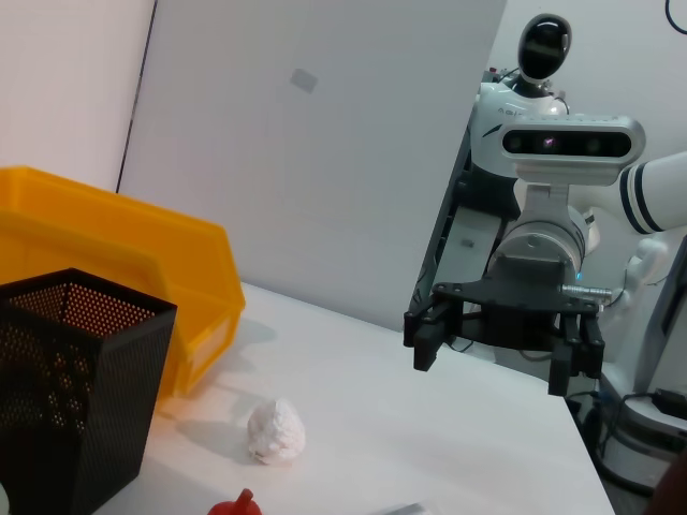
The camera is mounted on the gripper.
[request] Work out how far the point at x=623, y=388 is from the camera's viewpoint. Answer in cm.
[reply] 258.2 centimeters.
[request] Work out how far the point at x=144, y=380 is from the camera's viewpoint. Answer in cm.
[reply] 35.7 centimeters.
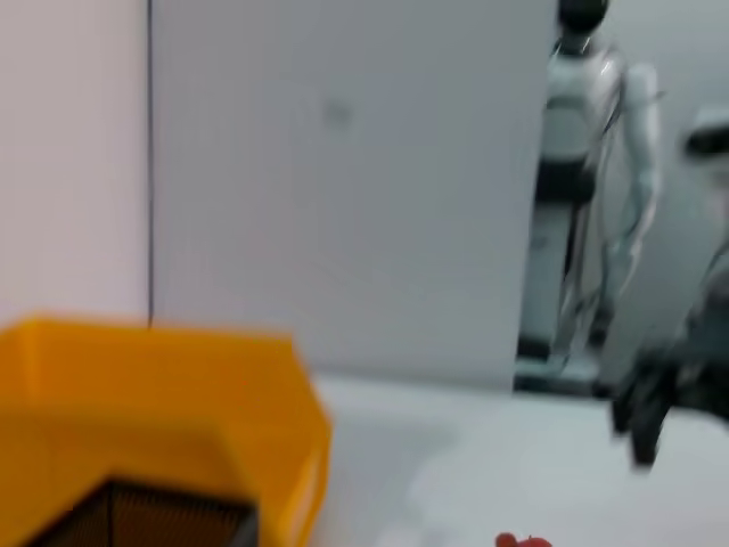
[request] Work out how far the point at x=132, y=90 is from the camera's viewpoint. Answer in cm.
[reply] 66.1 centimeters.
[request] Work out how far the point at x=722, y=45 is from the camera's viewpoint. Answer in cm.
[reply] 208.0 centimeters.
